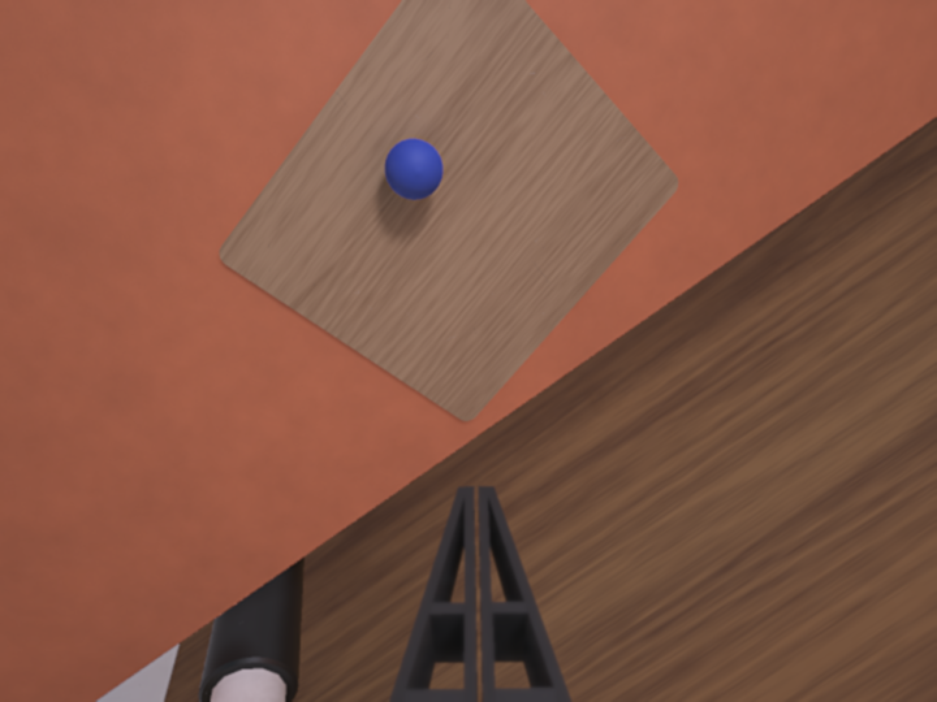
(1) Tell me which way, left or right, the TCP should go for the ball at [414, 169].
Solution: I'm going with left.
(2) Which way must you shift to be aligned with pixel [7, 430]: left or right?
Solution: Going by the photo, left.
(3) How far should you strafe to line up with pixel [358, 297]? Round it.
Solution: Just about 8 cm to the left.
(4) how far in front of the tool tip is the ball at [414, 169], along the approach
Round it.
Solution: Roughly 28 cm ahead of the tips.
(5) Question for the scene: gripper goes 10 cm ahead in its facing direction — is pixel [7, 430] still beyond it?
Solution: Yes
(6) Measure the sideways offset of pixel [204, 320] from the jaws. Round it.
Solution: About 19 cm to the left, I think.
